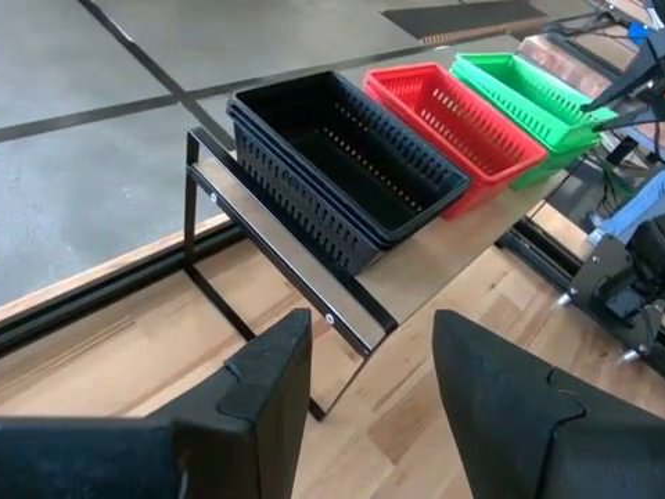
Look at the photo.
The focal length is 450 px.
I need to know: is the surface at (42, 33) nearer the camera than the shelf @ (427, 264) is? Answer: No.
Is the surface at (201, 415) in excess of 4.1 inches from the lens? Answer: No.
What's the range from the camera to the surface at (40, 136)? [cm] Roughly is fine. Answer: 160 centimeters.
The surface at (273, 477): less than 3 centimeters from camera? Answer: No.
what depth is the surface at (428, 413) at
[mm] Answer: 436 millimeters.
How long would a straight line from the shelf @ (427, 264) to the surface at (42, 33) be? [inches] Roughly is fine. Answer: 92 inches.
